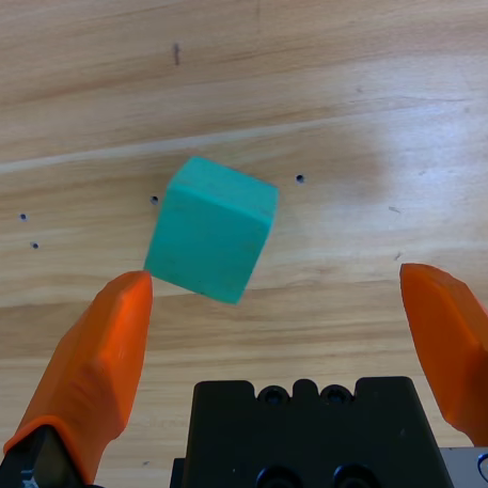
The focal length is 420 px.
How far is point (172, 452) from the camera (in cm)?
27.9
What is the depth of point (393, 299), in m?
0.206
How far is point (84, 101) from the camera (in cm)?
17.7
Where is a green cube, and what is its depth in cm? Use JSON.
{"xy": [217, 213], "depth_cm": 15.1}
